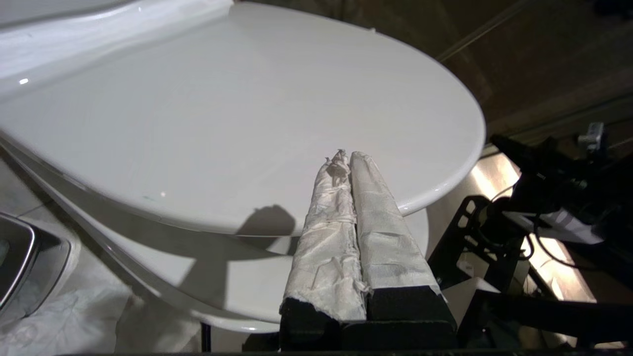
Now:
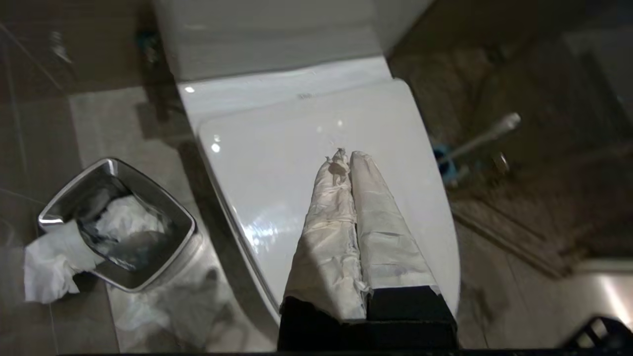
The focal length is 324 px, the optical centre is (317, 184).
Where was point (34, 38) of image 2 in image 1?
out of view
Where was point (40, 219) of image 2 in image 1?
out of view
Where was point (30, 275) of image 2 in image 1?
out of view
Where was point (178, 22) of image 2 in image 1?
out of view
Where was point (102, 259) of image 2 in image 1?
out of view
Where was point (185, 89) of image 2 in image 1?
out of view
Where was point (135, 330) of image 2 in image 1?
out of view
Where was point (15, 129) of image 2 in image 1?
out of view
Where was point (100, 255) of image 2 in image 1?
out of view
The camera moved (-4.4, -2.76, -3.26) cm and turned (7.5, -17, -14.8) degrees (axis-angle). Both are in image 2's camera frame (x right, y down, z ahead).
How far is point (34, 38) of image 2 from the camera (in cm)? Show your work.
Same point in image 1: out of view, so can't triangulate
Depth ≈ 66.0 cm
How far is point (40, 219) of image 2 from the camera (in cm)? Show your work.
Same point in image 1: out of view, so can't triangulate
Depth ≈ 53.1 cm
